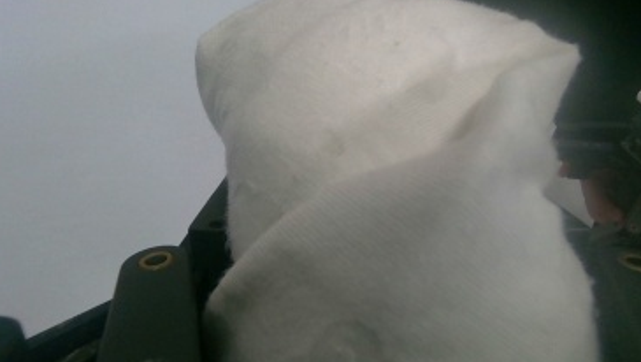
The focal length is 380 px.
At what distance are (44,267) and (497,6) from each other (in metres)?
0.626

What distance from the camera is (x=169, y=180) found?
0.239m

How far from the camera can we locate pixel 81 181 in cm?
21.5

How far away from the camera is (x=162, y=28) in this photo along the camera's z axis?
278 mm

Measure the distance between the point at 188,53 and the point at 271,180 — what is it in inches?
9.74

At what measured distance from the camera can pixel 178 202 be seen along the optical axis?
0.775 feet

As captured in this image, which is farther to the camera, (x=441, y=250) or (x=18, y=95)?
(x=18, y=95)

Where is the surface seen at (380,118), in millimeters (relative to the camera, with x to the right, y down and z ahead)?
(10, -11, 65)

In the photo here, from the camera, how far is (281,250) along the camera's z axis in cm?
6.3

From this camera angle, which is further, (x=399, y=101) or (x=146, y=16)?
(x=146, y=16)

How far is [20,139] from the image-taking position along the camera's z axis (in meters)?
0.209

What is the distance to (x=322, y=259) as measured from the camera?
0.198 feet

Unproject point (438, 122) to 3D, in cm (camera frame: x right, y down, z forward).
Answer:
(2.0, -1.0, 6.3)

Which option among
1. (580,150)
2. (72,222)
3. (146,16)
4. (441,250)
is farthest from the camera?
(580,150)

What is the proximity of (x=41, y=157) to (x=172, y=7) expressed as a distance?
0.485 ft

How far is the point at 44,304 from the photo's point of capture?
0.185 m

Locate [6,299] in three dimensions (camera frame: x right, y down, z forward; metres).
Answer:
(-0.147, 0.056, 0.180)

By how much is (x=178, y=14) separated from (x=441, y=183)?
11.55 inches

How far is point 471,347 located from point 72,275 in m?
0.206

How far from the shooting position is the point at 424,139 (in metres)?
0.062

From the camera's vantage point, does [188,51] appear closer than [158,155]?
No

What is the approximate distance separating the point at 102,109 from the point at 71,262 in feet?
0.308

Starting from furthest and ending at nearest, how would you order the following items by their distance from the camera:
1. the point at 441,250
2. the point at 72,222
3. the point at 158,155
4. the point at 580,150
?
the point at 580,150 > the point at 158,155 > the point at 72,222 > the point at 441,250
